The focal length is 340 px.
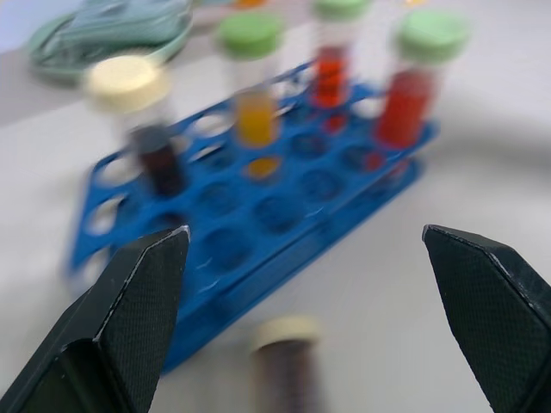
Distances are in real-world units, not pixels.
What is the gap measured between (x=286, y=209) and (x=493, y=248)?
13.3cm

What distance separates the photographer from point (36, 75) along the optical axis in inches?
16.07

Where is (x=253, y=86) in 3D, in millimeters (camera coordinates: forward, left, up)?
(204, 14, 73)

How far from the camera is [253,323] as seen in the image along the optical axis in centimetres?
19.8

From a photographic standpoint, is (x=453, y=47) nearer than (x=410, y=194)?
Yes

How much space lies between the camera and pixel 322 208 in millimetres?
193

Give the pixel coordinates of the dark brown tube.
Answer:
(284, 370)

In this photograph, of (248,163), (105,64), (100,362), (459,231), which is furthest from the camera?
(248,163)

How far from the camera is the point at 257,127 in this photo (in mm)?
228

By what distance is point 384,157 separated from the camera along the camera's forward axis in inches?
8.67

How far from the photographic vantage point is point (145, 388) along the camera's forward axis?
0.223ft

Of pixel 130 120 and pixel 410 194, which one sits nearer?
pixel 130 120

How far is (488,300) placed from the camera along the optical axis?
7.2 centimetres

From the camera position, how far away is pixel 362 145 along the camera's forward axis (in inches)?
8.99

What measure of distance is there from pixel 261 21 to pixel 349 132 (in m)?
0.09

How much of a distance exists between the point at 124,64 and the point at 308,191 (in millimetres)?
118

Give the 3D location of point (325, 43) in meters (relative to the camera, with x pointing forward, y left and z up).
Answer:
(0.233, -0.033, 0.113)

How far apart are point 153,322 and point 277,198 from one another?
0.454 feet
